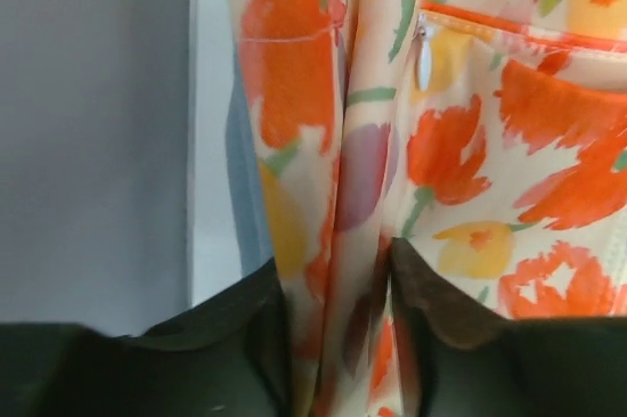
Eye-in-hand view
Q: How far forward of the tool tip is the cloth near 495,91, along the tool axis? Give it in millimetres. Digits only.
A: 30
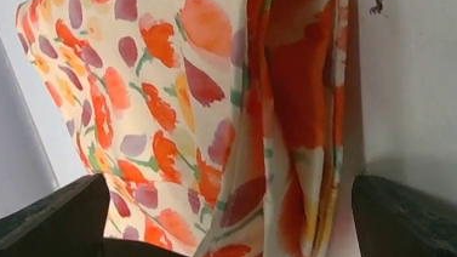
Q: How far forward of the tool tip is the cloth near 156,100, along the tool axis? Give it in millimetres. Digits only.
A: 53
